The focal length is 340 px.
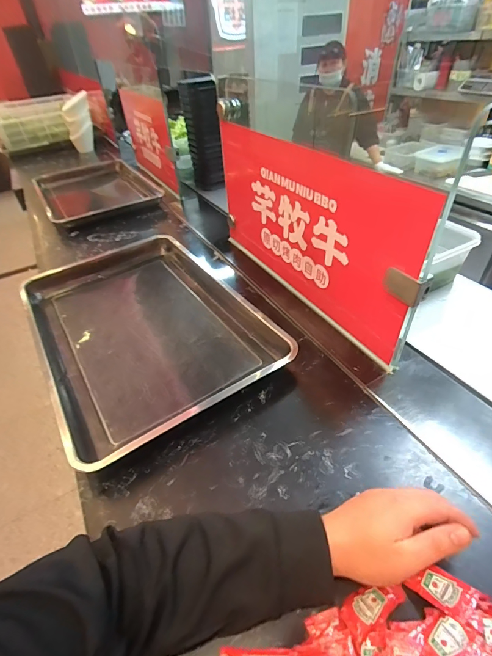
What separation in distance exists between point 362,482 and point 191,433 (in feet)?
0.830

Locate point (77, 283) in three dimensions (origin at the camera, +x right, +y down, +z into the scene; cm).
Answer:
(-40.8, -10.9, 82.4)

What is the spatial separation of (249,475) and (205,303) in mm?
398

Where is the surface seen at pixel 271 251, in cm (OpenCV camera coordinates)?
(6.2, -18.1, 80.9)

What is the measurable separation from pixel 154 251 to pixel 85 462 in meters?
0.598

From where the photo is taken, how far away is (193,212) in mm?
1315

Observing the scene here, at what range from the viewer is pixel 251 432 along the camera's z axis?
20.66 inches

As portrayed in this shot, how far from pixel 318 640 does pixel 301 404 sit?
29.1 cm

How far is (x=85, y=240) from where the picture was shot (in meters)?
0.970

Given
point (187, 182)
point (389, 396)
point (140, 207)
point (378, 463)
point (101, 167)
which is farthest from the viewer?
point (101, 167)

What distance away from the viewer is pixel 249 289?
2.642ft

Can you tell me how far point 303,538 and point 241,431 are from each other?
0.201m

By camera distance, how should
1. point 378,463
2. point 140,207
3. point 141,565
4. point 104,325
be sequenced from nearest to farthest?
point 141,565 → point 378,463 → point 104,325 → point 140,207

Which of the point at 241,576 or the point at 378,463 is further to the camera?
the point at 378,463

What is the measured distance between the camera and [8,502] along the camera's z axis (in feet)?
4.795

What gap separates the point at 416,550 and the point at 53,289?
818mm

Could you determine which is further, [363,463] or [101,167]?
[101,167]

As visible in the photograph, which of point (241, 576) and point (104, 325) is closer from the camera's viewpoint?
point (241, 576)

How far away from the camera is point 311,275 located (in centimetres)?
69.7

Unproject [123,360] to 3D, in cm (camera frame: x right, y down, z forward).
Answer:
(-23.2, 6.1, 64.0)

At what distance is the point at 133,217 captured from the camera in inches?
43.28

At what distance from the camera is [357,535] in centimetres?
34.2

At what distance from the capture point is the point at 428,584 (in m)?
0.358
